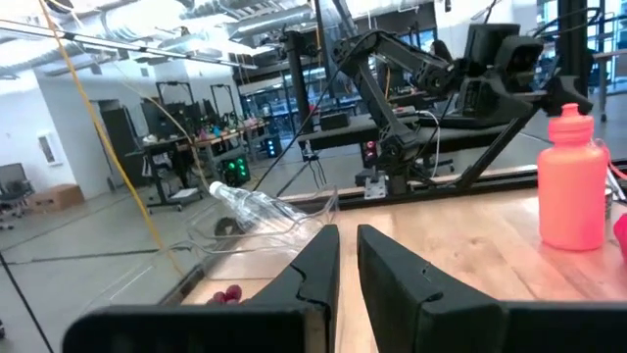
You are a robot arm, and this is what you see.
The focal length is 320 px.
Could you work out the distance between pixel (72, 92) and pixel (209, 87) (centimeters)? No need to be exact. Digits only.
243
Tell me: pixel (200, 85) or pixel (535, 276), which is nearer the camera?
pixel (535, 276)
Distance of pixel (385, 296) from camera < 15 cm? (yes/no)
Yes.
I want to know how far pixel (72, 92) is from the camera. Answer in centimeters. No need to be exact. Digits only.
552
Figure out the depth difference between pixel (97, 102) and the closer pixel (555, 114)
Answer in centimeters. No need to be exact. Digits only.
475
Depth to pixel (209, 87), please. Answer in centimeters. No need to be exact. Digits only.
552
